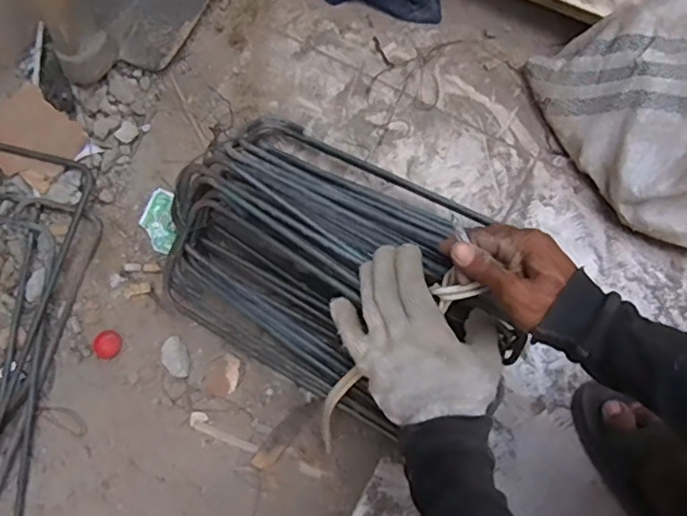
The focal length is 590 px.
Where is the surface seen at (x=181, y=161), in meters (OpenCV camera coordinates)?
(-0.202, -0.120, 0.730)

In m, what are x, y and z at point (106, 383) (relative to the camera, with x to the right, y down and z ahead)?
(-0.265, 0.140, 0.653)

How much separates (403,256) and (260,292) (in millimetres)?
216

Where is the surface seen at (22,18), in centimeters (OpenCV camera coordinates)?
(-38.8, -28.9, 70.4)

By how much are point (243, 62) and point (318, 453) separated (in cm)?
49.6

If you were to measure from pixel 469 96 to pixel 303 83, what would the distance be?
0.696 ft

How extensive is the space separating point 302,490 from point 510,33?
620mm

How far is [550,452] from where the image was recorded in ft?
2.112

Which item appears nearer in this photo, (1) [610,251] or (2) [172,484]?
(2) [172,484]

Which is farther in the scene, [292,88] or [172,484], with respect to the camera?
[292,88]

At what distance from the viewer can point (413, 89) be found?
0.759 metres

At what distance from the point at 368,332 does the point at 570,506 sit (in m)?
0.311

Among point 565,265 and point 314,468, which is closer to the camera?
point 565,265

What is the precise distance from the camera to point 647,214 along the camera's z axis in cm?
67.3

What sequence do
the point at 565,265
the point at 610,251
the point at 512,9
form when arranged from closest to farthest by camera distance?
the point at 565,265
the point at 610,251
the point at 512,9

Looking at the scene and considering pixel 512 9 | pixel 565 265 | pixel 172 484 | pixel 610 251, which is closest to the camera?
pixel 565 265

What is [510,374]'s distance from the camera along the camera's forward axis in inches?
26.30

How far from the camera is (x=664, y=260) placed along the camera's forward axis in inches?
27.69

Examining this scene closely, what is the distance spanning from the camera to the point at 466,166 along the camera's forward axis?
28.84 inches

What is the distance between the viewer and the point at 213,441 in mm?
645

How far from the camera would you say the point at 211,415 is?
650 millimetres

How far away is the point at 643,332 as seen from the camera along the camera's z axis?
405 mm

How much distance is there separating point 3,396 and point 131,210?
24.9cm
